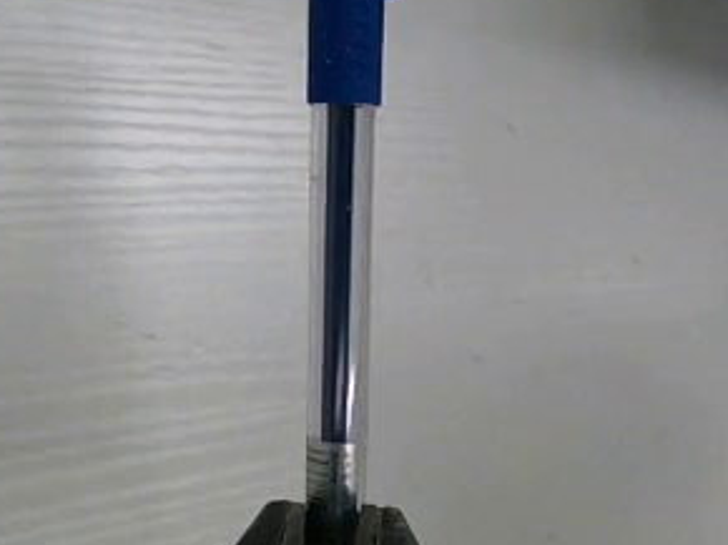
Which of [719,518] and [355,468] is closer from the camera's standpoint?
[355,468]

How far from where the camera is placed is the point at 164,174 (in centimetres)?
22.0

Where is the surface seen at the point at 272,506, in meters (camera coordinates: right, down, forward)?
(-0.013, 0.034, 0.139)

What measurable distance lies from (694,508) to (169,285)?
172 mm

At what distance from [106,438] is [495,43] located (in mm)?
146

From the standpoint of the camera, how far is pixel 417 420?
0.800ft

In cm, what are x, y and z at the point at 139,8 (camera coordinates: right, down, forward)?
(-4.9, -5.6, 22.3)

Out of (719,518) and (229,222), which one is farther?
(719,518)

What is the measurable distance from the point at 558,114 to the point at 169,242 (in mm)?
120

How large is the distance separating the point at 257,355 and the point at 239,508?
0.04 meters

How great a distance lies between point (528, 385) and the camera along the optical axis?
0.26 meters

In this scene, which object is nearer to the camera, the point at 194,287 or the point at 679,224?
the point at 194,287

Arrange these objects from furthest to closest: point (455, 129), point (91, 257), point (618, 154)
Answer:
point (618, 154) > point (455, 129) > point (91, 257)

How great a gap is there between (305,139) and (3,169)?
0.228 ft

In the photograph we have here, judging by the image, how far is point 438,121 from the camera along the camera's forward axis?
259mm

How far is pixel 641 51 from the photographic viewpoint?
0.983ft

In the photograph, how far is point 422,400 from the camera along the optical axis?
0.804ft

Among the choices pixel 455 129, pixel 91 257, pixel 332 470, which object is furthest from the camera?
pixel 455 129

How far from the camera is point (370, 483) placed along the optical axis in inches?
9.23

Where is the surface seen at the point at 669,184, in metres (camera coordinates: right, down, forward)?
(0.091, -0.026, 0.299)

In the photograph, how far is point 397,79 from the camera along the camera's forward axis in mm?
255

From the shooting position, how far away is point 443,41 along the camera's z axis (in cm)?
26.3

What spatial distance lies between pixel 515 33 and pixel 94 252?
13.2cm
